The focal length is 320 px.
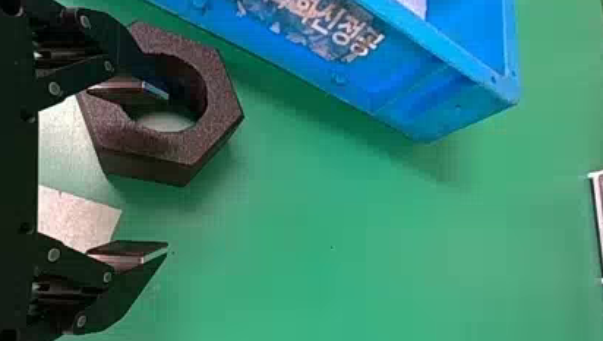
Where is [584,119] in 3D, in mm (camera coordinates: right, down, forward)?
(484, -88, 532)

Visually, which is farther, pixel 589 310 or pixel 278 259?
pixel 589 310

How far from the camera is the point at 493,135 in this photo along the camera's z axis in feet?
1.330

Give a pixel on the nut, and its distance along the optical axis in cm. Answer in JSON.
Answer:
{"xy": [211, 133], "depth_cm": 18.8}

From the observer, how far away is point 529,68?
19.45 inches

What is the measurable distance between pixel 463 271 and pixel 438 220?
5.8 cm

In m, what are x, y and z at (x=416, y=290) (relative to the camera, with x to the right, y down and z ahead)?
(0.106, 0.111, 0.288)

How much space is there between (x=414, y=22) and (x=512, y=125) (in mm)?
305

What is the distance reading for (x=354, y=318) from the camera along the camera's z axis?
25.4 centimetres

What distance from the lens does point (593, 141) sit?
0.525 meters

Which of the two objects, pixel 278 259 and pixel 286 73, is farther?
pixel 286 73

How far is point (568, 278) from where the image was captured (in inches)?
15.60

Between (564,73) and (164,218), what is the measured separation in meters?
0.674

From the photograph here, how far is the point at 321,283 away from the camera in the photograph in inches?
9.82

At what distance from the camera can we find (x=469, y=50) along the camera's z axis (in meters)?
0.309

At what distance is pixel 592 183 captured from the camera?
0.481 m

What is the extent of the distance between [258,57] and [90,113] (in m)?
0.154

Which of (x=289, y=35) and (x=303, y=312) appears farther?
(x=289, y=35)
